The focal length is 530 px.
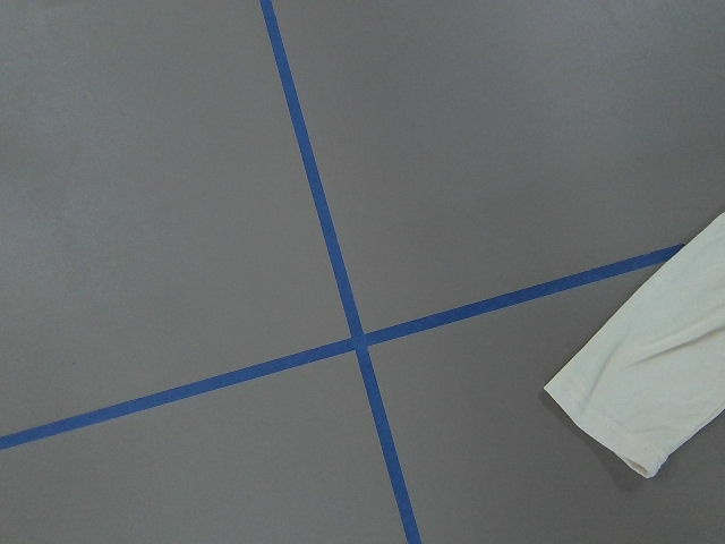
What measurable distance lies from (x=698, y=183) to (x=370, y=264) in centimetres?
27.0

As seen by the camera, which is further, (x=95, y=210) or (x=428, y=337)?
(x=95, y=210)

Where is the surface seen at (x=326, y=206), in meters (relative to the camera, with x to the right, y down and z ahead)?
(-0.030, -0.056, 0.435)

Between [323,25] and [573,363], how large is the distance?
35.0 centimetres

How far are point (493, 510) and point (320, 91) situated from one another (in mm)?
363

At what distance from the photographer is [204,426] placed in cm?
41.4

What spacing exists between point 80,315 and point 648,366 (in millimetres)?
451

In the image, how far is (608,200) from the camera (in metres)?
0.422

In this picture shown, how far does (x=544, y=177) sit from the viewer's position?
42.8 cm

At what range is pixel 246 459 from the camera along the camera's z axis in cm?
40.9

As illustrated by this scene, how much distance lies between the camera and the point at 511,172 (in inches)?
16.92

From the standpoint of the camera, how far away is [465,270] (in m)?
0.420

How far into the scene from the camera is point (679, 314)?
40.2cm

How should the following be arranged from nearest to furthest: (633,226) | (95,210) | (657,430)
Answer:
(657,430) → (633,226) → (95,210)

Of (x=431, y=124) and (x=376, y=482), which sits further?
(x=431, y=124)

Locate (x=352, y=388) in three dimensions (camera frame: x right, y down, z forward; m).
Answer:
(-0.008, 0.088, 0.412)

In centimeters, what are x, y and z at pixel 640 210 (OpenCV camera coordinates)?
(22.1, -5.2, 41.9)

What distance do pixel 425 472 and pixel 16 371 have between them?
34.0cm

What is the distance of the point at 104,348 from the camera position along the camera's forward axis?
428mm

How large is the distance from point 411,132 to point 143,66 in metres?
0.244

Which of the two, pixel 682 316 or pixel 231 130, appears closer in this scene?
pixel 682 316

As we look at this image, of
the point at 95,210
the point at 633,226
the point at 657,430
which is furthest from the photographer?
the point at 95,210

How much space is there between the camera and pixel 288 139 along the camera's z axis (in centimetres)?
44.5
